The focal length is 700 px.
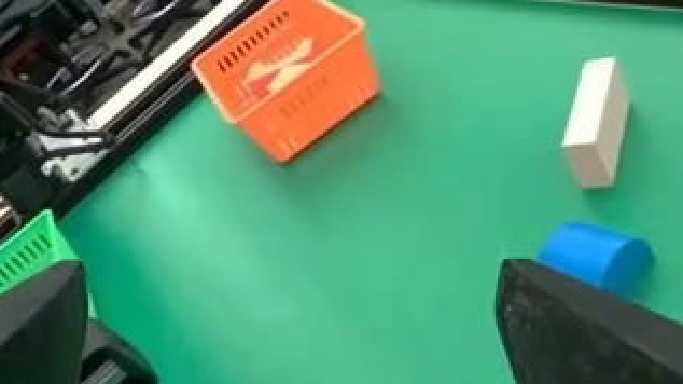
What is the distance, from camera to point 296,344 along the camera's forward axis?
369 millimetres

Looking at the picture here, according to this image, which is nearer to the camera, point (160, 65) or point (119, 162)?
point (119, 162)

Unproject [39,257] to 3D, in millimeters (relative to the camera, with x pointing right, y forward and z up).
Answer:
(-233, 507, -51)

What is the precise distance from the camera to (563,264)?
305 millimetres

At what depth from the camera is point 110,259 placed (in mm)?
525

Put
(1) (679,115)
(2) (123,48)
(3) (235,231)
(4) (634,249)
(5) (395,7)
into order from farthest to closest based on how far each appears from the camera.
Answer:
(2) (123,48) > (5) (395,7) > (3) (235,231) > (1) (679,115) > (4) (634,249)

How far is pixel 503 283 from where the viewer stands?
0.366 ft

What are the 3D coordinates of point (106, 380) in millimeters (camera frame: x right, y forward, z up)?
(-93, 266, -75)

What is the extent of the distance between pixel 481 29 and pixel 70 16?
3.364 metres

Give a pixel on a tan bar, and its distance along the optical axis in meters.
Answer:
(595, 119), 0.340 meters

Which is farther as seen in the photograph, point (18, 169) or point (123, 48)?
point (123, 48)

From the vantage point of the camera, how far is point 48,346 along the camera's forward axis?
82 mm

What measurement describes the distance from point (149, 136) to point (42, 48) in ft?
10.091

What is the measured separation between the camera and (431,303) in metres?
0.346

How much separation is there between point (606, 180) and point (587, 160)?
1.4cm

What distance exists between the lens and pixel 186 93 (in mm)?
654

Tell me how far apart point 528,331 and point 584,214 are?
25.4 cm

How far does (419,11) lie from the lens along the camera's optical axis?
0.560 meters
